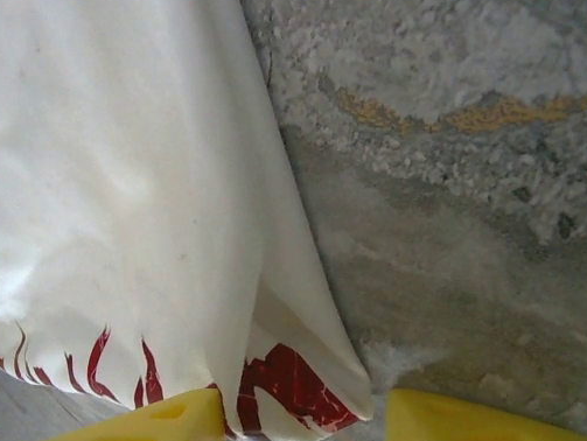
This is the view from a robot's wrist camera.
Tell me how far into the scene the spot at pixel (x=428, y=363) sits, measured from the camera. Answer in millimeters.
~81mm.
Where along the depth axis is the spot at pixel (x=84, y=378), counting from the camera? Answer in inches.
~5.6in.
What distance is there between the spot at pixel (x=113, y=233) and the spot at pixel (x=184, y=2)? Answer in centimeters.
~6.3cm.
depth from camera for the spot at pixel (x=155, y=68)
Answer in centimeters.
~8.5cm.
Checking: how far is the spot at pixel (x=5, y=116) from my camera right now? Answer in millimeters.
~129mm.
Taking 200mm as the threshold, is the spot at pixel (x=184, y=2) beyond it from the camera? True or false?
False.
